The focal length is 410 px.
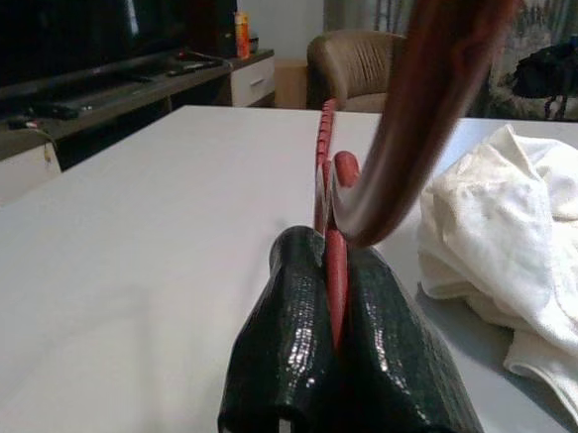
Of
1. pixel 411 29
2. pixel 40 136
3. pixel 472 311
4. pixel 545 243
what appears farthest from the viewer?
pixel 40 136

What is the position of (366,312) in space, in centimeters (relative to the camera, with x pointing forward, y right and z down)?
(6.3, 1.2, 1.5)

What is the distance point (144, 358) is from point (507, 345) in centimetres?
23.7

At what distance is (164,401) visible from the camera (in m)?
0.238

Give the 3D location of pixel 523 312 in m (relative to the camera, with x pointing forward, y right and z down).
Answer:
(0.207, 0.121, 0.050)

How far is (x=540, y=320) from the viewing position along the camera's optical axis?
0.200 metres

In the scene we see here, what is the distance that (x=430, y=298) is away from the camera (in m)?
0.303

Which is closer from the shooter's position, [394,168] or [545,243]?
[394,168]

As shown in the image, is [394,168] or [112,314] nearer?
[394,168]

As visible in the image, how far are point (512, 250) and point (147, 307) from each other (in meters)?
0.247

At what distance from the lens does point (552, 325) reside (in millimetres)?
198

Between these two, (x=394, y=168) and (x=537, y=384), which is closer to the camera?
(x=394, y=168)

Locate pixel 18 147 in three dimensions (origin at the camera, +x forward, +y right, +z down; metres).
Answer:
(0.914, -0.611, -0.157)

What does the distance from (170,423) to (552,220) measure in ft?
0.797

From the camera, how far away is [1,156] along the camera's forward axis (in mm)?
884

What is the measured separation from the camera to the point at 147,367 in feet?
0.848

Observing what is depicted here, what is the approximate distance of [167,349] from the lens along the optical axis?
10.62 inches

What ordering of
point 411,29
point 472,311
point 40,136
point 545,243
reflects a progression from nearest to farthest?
point 411,29, point 545,243, point 472,311, point 40,136

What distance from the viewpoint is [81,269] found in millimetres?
343

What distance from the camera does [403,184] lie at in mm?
60

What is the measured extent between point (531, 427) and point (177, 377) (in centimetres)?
20.4

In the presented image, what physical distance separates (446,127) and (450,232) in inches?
8.18

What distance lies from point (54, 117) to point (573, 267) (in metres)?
1.144
